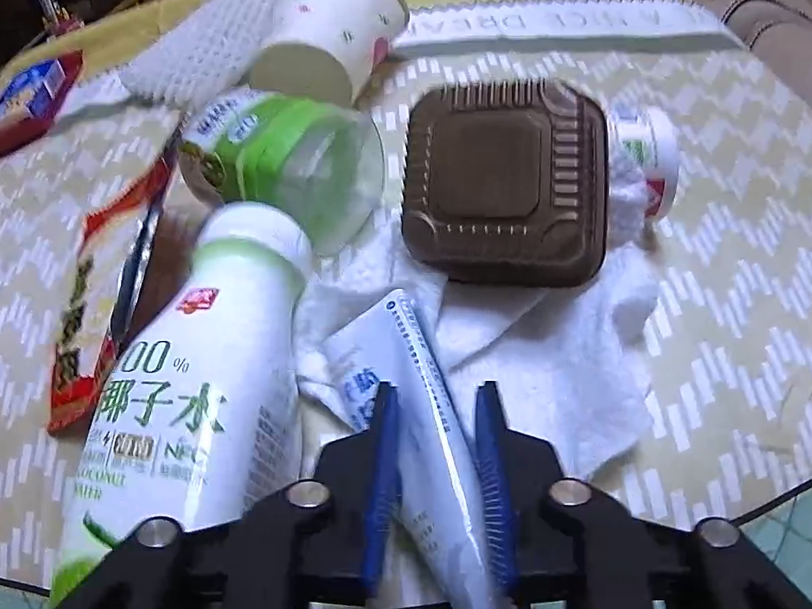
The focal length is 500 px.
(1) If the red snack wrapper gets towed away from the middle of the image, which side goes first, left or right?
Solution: Left.
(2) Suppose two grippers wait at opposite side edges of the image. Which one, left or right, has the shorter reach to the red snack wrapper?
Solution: Left.
